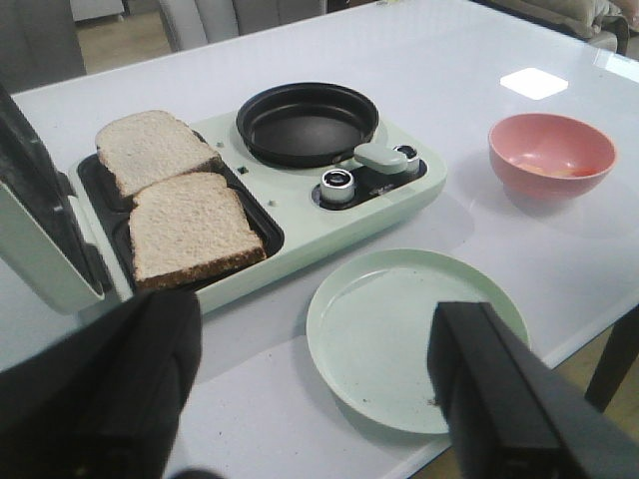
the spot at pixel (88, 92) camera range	790mm
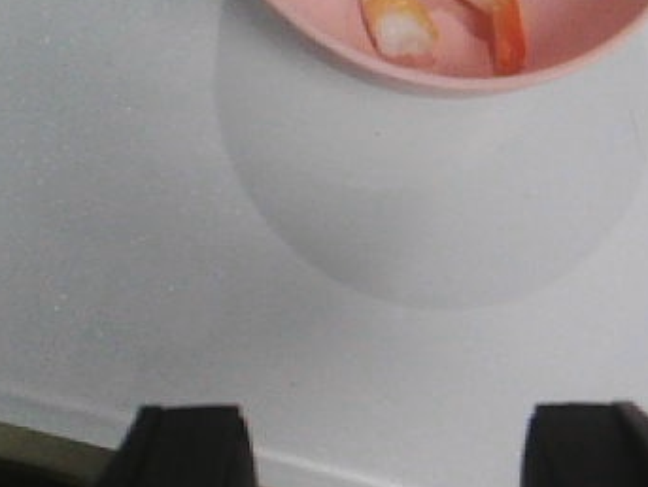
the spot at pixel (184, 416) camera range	115mm
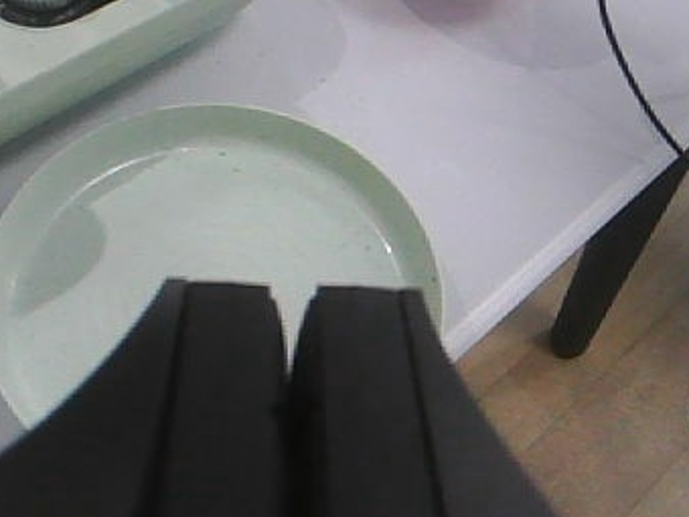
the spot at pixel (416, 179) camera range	474mm
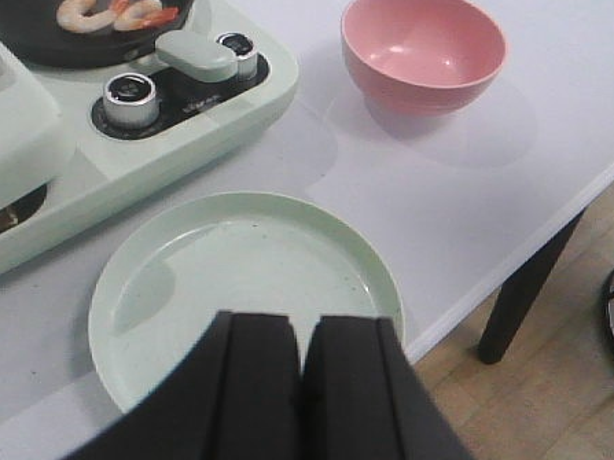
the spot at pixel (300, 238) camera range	458mm
